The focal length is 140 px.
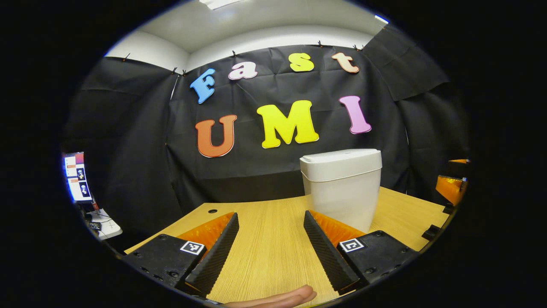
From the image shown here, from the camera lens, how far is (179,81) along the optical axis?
754 mm

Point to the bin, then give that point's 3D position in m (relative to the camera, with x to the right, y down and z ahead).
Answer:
(342, 186), at (0.143, 0.068, 0.245)

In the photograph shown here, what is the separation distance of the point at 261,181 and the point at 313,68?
0.938 metres

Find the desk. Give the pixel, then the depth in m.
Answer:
(264, 239), 0.353 m

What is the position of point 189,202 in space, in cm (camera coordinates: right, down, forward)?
(-54.4, 34.5, 74.9)

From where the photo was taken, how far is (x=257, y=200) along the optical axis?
2.422 ft

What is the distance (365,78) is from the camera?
2.171 ft

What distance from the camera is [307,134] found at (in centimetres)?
74.0

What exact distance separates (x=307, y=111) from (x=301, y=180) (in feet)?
1.476

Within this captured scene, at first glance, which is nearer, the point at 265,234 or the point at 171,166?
the point at 265,234

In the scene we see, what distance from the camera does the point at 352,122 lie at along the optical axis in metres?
0.698

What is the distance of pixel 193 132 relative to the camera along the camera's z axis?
2.508 ft

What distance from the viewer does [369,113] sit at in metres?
0.683

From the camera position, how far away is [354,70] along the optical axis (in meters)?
0.678

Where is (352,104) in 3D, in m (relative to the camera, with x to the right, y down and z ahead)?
(0.517, -0.377, 0.697)

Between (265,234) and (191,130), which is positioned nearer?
(265,234)

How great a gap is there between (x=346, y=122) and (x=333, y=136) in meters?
0.138

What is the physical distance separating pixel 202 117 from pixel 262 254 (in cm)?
87.0
